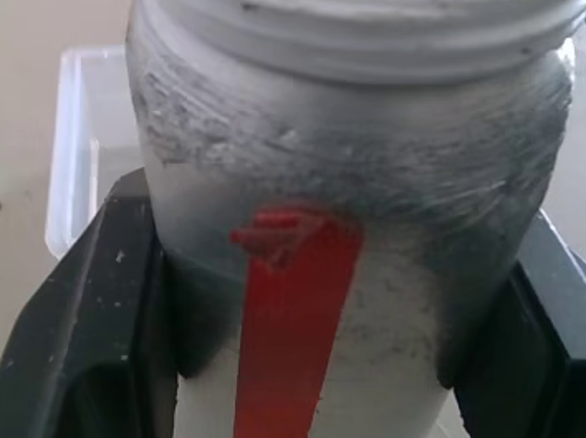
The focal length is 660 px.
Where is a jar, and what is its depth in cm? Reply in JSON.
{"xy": [351, 128], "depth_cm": 5.4}
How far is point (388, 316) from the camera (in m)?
0.06
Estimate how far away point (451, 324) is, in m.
0.07
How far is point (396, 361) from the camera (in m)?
0.07
